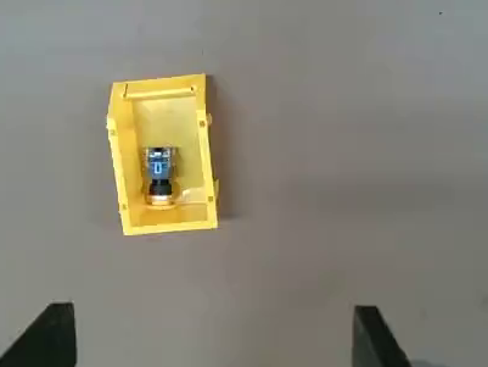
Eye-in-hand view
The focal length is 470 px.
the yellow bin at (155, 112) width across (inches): 4.3
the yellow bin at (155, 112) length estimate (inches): 7.2
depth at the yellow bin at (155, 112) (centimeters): 59.9
